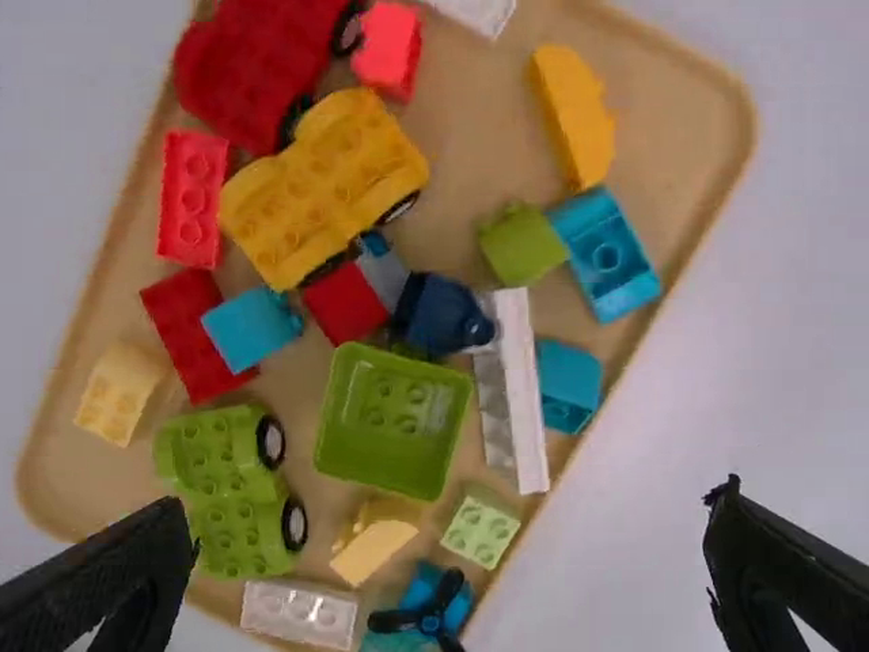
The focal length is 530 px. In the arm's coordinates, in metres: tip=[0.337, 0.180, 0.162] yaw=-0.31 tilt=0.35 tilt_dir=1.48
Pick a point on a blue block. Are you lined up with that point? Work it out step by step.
Blue block: at (614, 272)
Going straight down, the gripper lands at: (474, 364)
Error right in the picture ≈ 0.065 m
Error up in the picture ≈ 0.044 m
Picture right, in the arm's axes = (cos(yaw), sin(yaw)) = (cos(-0.31), sin(-0.31)) = (0.952, -0.305)
Picture up, in the arm's axes = (-sin(yaw), cos(yaw)) = (0.305, 0.952)
Move = error right × picture right + error up × picture up = 0.065 × (0.952, -0.305) + 0.044 × (0.305, 0.952) = (0.075, 0.022) m
Goal = tip + move = (0.337, 0.180) + (0.075, 0.022) = (0.412, 0.202) m
Length of the move = √(0.075² + 0.022²) = 0.078 m
Lined up (within 0.02 m)? 0.078 ≥ 0.02, so no
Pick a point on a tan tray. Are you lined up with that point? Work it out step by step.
Tan tray: at (686, 116)
Going straight down, the gripper lands at: (474, 364)
Error right in the picture ≈ 0.101 m
Error up in the picture ≈ 0.118 m
Picture right, in the arm's axes = (cos(yaw), sin(yaw)) = (cos(-0.31), sin(-0.31)) = (0.952, -0.305)
Picture up, in the arm's axes = (-sin(yaw), cos(yaw)) = (0.305, 0.952)
Move = error right × picture right + error up × picture up = 0.101 × (0.952, -0.305) + 0.118 × (0.305, 0.952) = (0.132, 0.082) m
Goal = tip + move = (0.337, 0.180) + (0.132, 0.082) = (0.469, 0.262) m
Length of the move = √(0.132² + 0.082²) = 0.155 m
Lined up (within 0.02 m)? 0.155 ≥ 0.02, so no
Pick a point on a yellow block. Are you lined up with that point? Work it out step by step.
Yellow block: at (125, 376)
Going straight down, the gripper lands at: (474, 364)
Error right in the picture ≈ -0.182 m
Error up in the picture ≈ -0.009 m
Picture right, in the arm's axes = (cos(yaw), sin(yaw)) = (cos(-0.31), sin(-0.31)) = (0.952, -0.305)
Picture up, in the arm's axes = (-sin(yaw), cos(yaw)) = (0.305, 0.952)
Move = error right × picture right + error up × picture up = -0.182 × (0.952, -0.305) + (-0.009) × (0.305, 0.952) = (-0.176, 0.047) m
Goal = tip + move = (0.337, 0.180) + (-0.176, 0.047) = (0.161, 0.227) m
Length of the move = √((-0.176)² + 0.047²) = 0.182 m
Lined up (within 0.02 m)? 0.182 ≥ 0.02, so no
